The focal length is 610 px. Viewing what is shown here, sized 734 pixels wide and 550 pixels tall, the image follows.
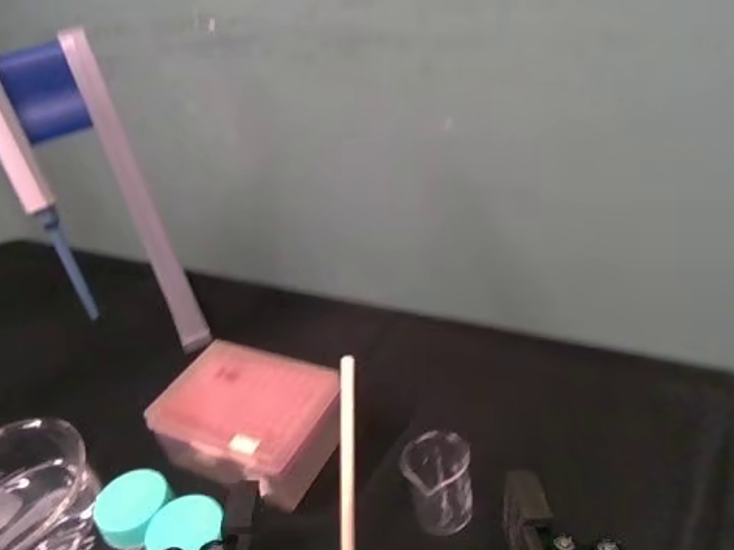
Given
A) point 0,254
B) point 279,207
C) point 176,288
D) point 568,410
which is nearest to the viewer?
point 568,410

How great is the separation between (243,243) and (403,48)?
1.532ft

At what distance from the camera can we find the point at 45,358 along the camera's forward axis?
0.589m

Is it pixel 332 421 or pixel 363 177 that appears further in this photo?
pixel 363 177

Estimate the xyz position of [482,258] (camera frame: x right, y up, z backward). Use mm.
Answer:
(156, 22, -834)

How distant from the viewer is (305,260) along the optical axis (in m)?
1.002

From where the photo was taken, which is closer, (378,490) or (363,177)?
(378,490)

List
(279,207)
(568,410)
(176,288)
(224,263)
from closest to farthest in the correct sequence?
1. (568,410)
2. (176,288)
3. (279,207)
4. (224,263)

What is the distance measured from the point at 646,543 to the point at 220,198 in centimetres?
82.0

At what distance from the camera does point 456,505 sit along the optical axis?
0.358 m

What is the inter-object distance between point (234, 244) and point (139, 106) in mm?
271

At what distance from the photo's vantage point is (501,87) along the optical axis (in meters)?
0.687

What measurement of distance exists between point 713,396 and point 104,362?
1.657ft

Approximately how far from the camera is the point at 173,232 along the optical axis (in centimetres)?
111.8

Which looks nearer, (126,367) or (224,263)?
(126,367)

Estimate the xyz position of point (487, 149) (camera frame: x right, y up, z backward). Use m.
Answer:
(0.144, 0.150, -0.739)

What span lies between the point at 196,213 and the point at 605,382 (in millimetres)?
792

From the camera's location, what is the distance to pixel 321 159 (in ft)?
2.831

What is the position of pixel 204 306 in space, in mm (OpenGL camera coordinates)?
(-166, -33, -621)

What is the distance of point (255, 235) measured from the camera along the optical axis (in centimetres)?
101.9

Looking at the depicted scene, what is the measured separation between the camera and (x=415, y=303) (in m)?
0.943

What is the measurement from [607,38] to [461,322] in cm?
32.6

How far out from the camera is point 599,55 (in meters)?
0.621
